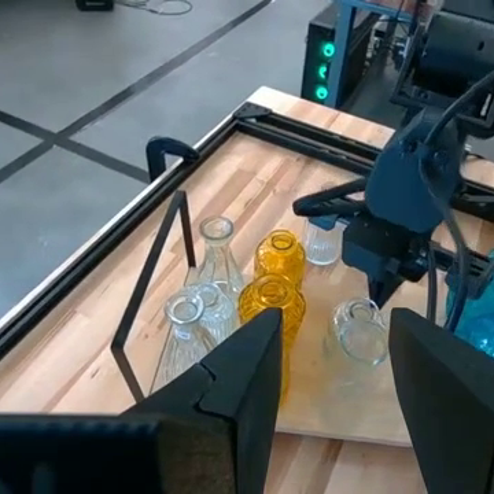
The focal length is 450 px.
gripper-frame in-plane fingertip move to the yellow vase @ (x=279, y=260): left: 3.8 centimeters and down: 12.8 centimeters
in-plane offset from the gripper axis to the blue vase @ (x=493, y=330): right: 19.2 centimeters and down: 18.4 centimeters
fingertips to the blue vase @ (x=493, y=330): 41.4 centimeters
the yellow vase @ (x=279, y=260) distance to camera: 50.9 centimeters
